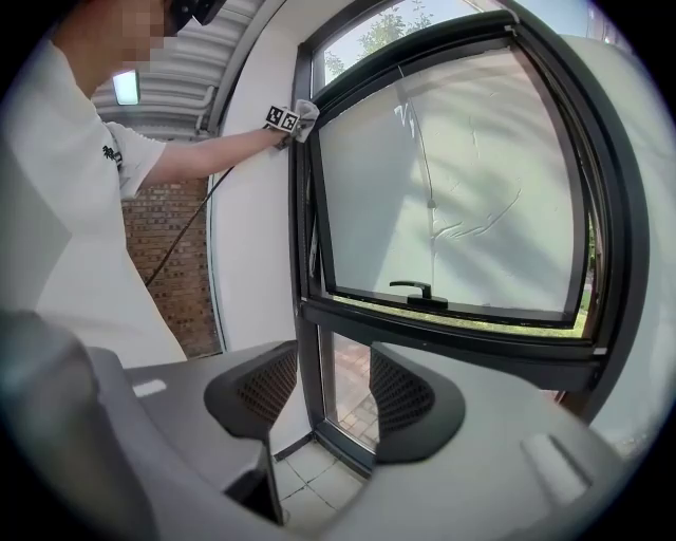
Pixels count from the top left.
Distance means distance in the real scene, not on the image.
Query: Kindly provide the distance between point (306,234) and point (242,334).
Result: 40.0 cm.
Query: how far is point (376,245) from point (402,161) in real life
Result: 26.3 cm.
Query: is the camera less than 20 cm away from point (306,234)
Yes or no?
Result: No.
Query: Which has the lower depth value, point (402,161) or point (322,408)?
Result: Point (402,161).
Query: checking depth order, point (323,168) or point (446,187) nearer the camera?
Result: Point (446,187).
Query: At what distance from the camera does point (376,245) appear?
Result: 49.3 cm.
Query: Along the viewing direction, how far away is point (242,334)?
Result: 45.1 cm.
Query: Give an estimate of the distance between point (446,187) and point (323,168).
Result: 45.9 cm.
